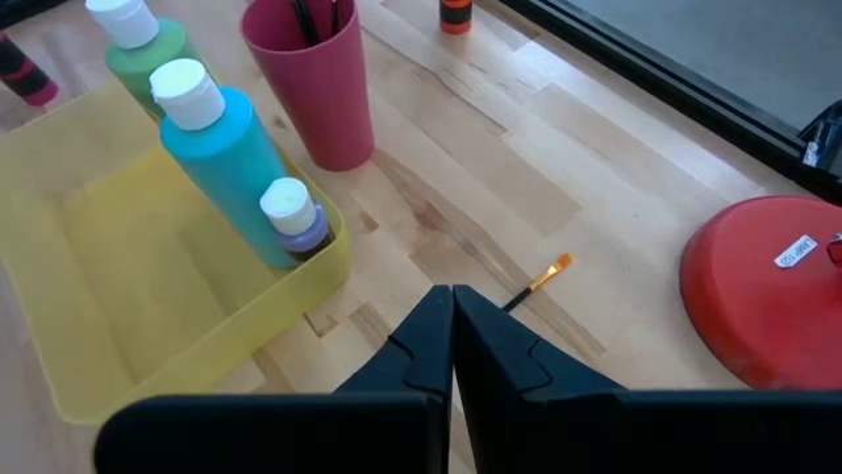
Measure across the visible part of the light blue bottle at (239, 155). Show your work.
Actual size: about 4.7 cm
Endpoints: (200, 188), (266, 134)
Size in the image = sqrt((266 - 200)^2 + (188 - 134)^2) = 85 px
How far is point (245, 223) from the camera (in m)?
0.26
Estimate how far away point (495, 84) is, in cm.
40.8
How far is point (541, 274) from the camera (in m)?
0.31
